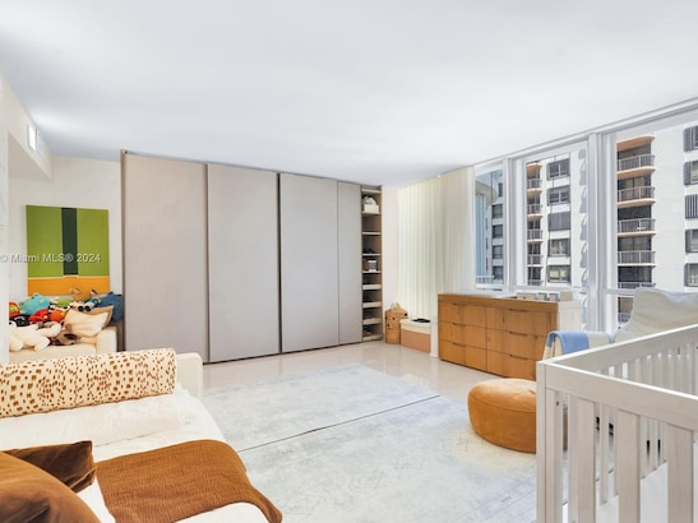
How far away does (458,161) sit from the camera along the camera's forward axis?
449cm

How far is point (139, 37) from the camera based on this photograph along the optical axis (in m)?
2.03

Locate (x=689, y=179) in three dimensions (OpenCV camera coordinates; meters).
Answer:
(2.73, -0.66, 3.07)

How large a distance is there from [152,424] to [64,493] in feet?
3.23

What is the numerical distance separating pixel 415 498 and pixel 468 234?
3341mm

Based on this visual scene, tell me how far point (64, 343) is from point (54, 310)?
502 millimetres

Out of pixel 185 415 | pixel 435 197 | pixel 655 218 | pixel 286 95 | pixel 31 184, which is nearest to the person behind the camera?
pixel 185 415

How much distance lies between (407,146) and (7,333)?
11.7ft

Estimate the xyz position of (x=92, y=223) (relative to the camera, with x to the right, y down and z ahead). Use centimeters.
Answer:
(-286, -42, 422)

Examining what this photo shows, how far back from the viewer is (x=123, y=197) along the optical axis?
396 centimetres

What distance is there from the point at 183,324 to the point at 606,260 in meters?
4.35

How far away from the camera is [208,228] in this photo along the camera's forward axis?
4.40 m

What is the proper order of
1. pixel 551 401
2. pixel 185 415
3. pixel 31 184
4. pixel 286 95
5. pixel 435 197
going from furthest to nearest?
1. pixel 435 197
2. pixel 31 184
3. pixel 286 95
4. pixel 185 415
5. pixel 551 401

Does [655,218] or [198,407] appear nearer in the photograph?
[198,407]

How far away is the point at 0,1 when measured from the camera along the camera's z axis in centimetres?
175

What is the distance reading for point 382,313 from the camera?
5.90 metres

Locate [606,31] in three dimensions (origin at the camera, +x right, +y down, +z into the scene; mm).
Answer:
(1354, -1211, 2005)

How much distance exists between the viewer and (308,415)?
2.91 metres

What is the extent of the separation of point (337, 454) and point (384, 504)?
526 mm

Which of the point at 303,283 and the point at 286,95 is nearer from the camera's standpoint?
the point at 286,95

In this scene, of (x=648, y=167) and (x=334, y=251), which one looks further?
(x=334, y=251)

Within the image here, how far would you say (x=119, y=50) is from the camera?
2.15 m

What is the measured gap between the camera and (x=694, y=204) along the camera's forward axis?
3.04 meters
